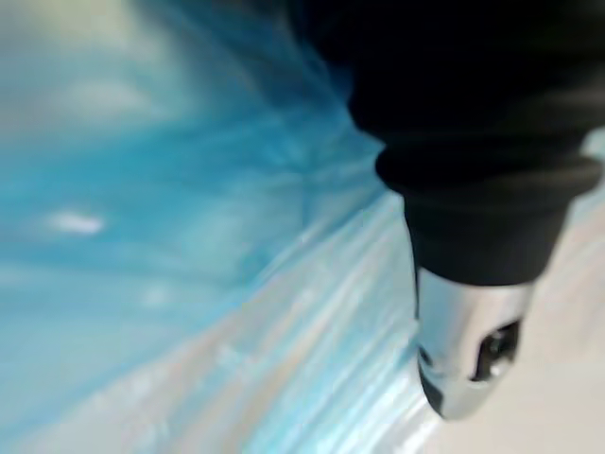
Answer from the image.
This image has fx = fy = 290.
Q1. Is the camera closer to the spot at pixel (x=441, y=299) than to the spot at pixel (x=568, y=44)?
A1. nope

Q2. Compute the depth of the spot at pixel (x=585, y=165) in camera coordinates.
A2. 12.5 centimeters

Q3. Can you tell if the spot at pixel (x=493, y=314) is more than 9 centimeters away from the camera?
A3. yep

Q4. Quick one: the spot at pixel (x=465, y=311) or the spot at pixel (x=568, y=35), which is farther out from the camera?
A4. the spot at pixel (x=465, y=311)

Q5. Distance of the spot at pixel (x=488, y=311) from the lens?
A5. 17.0 centimeters

